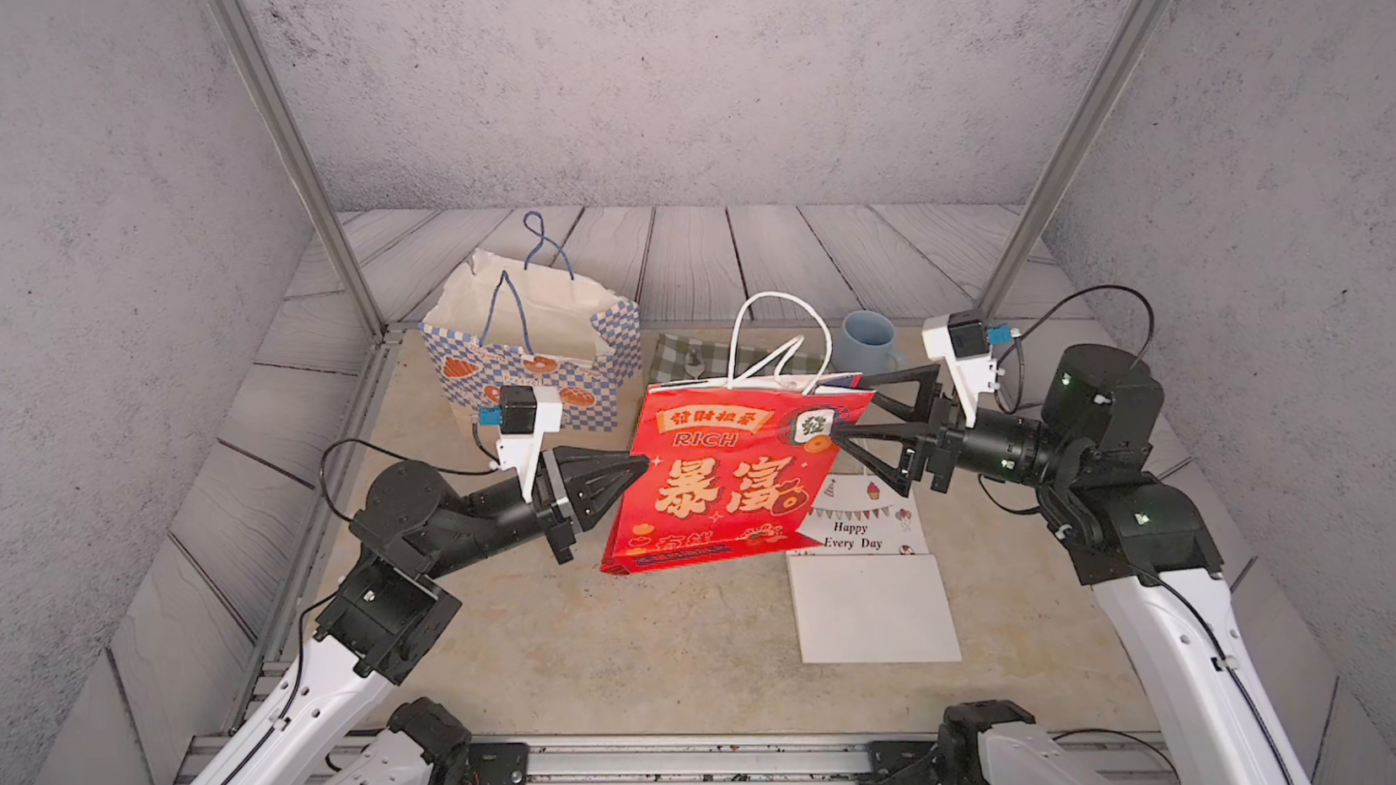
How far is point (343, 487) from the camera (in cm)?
103.0
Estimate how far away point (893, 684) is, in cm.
81.5
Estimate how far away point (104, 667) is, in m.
0.647
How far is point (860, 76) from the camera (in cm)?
91.7
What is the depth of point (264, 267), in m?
0.925
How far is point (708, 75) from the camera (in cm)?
91.8
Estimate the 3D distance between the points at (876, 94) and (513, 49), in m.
0.527
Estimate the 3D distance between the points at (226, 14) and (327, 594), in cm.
78.4
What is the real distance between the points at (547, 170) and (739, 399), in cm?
64.6
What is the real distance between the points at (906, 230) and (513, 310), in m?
0.722
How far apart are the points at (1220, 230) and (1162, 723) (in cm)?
61.2
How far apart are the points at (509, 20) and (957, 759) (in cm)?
103.4
